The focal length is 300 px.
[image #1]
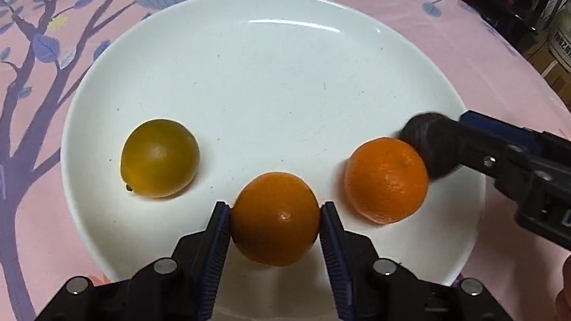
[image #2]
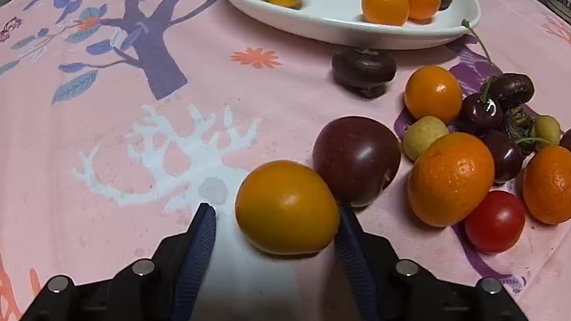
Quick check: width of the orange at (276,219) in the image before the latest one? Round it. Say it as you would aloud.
Three centimetres
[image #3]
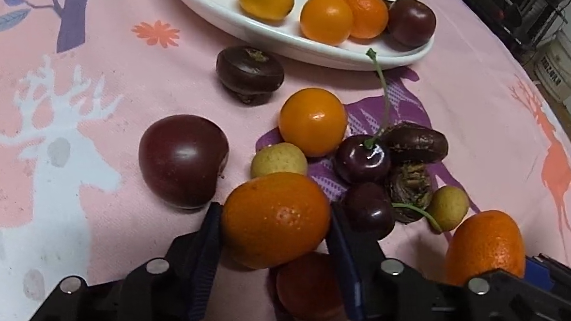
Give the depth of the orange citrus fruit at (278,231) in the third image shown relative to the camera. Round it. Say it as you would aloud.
Ten centimetres
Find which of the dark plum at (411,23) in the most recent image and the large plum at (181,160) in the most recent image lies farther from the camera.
The dark plum
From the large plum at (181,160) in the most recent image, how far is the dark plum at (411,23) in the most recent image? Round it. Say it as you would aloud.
Twenty centimetres
